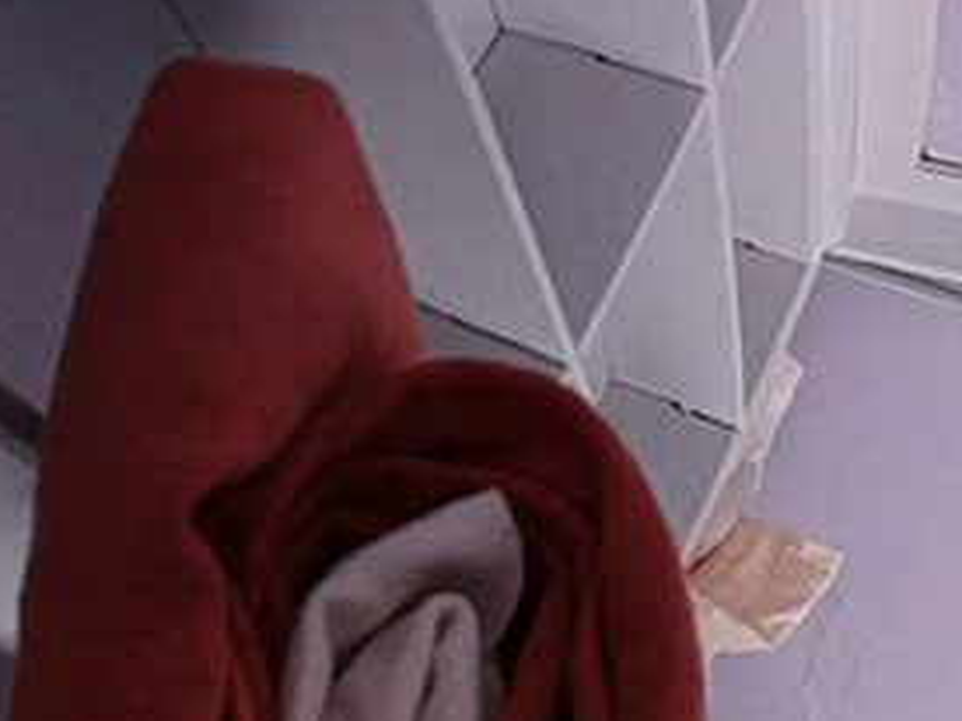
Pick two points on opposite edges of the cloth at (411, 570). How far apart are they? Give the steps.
True size ≈ 3.9 cm
Edges: (29, 570), (680, 570)
Apparent size = 680 − 29 = 651 px
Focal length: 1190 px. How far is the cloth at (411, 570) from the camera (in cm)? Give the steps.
Depth = focal length × true size ÷ apparent size = 1190 × 3.9 ÷ 651 = 7.1 cm
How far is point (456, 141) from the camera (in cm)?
14.3
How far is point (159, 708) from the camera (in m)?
0.061
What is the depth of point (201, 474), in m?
0.069
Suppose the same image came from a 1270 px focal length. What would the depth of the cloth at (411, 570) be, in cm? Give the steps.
Depth = focal length × true size ÷ apparent size = 1270 × 3.9 ÷ 651 = 7.6 cm
